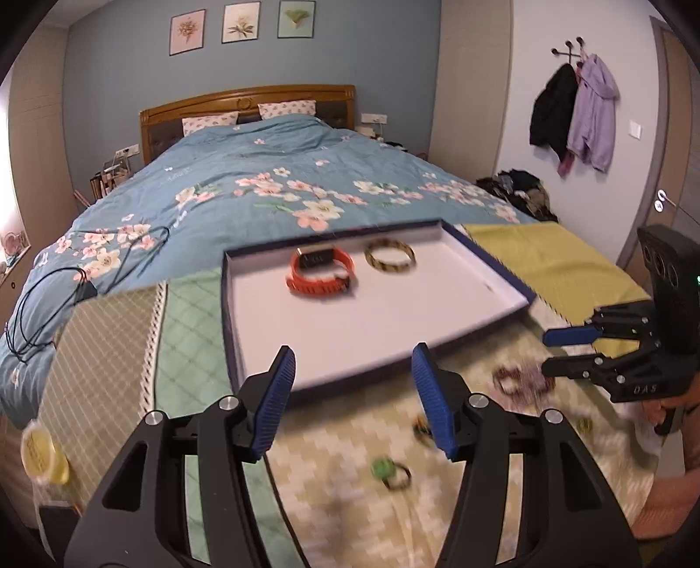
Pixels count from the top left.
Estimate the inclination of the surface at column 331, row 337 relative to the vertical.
89°
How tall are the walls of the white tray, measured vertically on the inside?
0.024 metres
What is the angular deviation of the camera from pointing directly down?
51°
